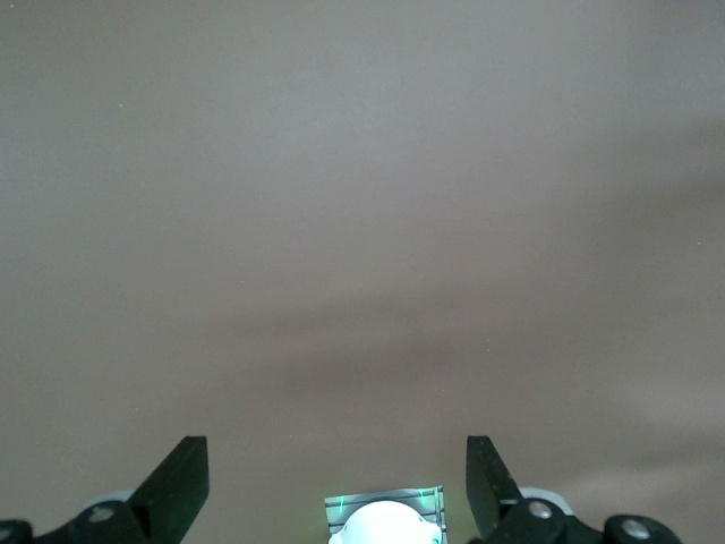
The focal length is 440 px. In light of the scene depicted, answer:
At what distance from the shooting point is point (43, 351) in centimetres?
65.8

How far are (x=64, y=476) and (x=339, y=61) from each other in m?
0.766

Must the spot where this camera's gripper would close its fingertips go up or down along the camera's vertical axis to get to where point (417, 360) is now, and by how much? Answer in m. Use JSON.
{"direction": "down", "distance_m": 0.066}

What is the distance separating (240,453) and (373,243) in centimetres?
39.8

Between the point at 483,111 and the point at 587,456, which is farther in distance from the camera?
the point at 587,456

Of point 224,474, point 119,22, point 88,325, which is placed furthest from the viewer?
point 224,474

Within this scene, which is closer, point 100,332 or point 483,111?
point 483,111

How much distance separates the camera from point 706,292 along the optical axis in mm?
660

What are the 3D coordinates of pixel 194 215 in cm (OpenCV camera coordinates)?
(-24.4, -8.7, 62.2)

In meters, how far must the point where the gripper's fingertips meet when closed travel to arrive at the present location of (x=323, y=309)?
0.492

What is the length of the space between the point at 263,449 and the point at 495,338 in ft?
1.329

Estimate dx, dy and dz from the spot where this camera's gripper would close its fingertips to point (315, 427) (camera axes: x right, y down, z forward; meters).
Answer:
(-0.069, 0.176, 0.527)

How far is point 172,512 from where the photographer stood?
4.85 inches

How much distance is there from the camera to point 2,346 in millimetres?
655

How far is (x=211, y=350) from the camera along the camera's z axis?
0.663 metres

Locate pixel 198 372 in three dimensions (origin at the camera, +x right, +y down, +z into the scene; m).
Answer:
(-0.256, 0.146, 0.669)

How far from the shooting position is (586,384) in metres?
0.686

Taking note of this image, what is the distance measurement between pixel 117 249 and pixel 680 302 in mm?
841

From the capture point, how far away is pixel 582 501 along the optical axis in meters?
0.730

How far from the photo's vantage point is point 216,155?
606mm

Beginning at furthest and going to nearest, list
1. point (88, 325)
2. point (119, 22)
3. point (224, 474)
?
point (224, 474)
point (88, 325)
point (119, 22)

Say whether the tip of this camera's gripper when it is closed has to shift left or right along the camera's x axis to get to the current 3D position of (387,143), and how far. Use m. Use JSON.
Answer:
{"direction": "right", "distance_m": 0.041}

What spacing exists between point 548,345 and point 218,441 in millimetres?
539

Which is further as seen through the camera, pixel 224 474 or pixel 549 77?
pixel 224 474

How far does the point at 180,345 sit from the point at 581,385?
62.3cm

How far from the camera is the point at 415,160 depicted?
2.010 feet

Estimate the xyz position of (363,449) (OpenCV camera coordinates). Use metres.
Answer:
(-0.005, 0.276, 0.701)
